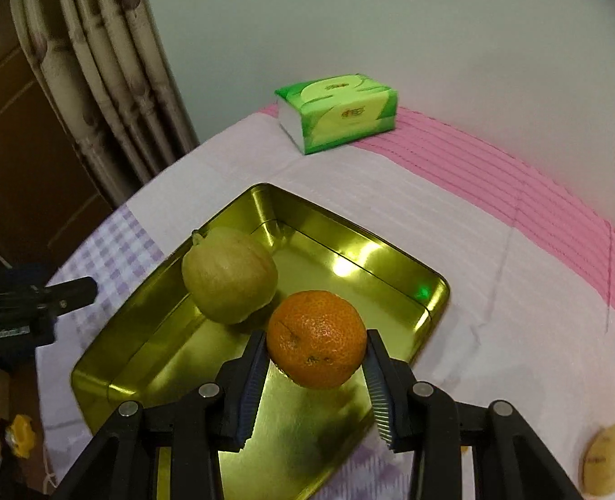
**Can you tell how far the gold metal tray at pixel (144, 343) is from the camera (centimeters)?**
20.6 centimetres

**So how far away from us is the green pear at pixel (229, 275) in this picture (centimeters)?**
16.7 centimetres

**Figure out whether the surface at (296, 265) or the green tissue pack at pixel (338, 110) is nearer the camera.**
the surface at (296, 265)

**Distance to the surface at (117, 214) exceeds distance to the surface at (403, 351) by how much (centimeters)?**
13.5 centimetres

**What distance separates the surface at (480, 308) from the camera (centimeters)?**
19.5 centimetres

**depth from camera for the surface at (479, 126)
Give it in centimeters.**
32.3 centimetres

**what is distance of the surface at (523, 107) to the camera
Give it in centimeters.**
25.1 centimetres

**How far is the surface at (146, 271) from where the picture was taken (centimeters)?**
25.6 centimetres

